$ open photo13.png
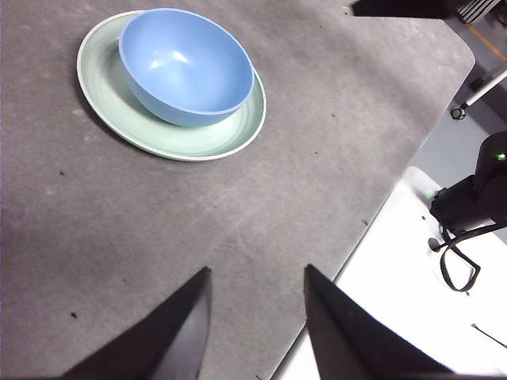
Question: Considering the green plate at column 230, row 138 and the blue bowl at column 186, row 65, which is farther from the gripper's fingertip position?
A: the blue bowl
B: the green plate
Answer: A

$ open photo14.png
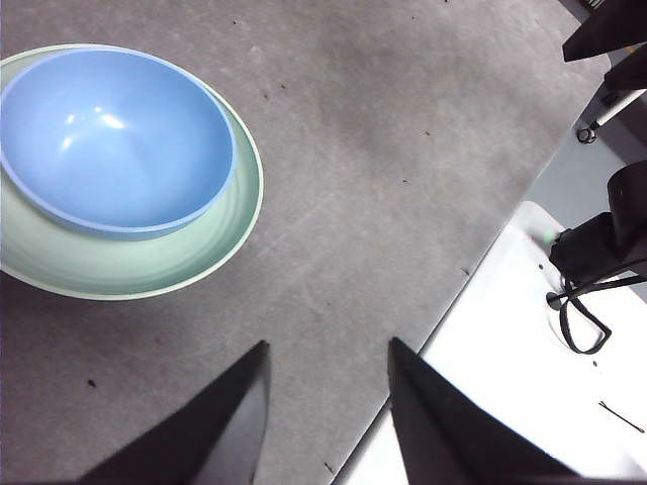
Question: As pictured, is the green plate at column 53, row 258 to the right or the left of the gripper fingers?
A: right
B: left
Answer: B

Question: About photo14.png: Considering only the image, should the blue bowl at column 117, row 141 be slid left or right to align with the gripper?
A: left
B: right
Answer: B

